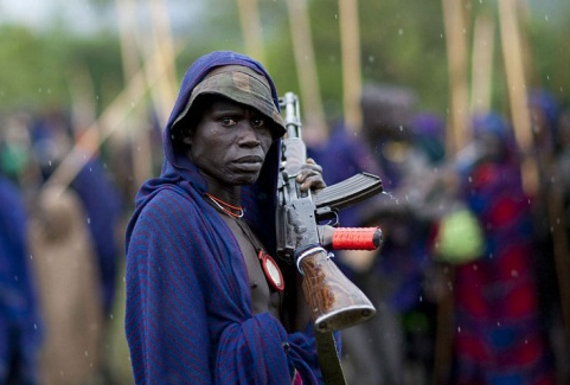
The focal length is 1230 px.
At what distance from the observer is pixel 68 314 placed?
29.1ft

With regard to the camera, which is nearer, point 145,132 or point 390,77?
point 145,132

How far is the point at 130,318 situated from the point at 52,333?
5572 millimetres

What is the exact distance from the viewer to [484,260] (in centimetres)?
785

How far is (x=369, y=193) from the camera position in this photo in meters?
3.56

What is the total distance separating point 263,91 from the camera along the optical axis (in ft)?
11.0

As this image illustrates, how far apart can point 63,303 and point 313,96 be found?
9.33 ft

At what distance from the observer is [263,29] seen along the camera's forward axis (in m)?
20.6

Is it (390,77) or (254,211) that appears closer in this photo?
(254,211)

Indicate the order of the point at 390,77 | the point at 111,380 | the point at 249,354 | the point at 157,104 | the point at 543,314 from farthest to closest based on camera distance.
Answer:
the point at 390,77 → the point at 157,104 → the point at 111,380 → the point at 543,314 → the point at 249,354

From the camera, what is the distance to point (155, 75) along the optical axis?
8429mm

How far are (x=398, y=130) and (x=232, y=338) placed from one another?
4.81 meters

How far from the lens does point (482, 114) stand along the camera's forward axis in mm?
9172

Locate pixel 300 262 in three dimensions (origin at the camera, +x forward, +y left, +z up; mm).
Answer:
(3377, -42, -192)

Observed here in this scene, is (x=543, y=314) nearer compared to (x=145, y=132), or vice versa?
(x=543, y=314)

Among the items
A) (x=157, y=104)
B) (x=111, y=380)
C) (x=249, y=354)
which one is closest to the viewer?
(x=249, y=354)

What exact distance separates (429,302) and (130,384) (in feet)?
8.43

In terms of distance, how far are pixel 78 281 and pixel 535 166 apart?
135 inches

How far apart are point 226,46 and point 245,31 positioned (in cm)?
1477

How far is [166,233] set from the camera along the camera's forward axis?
128 inches

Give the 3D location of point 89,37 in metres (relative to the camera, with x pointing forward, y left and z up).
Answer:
(36.21, 5.78, 4.59)

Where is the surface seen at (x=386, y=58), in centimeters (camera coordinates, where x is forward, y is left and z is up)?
(1496, -124, 163)

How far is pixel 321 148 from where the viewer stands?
24.9 feet
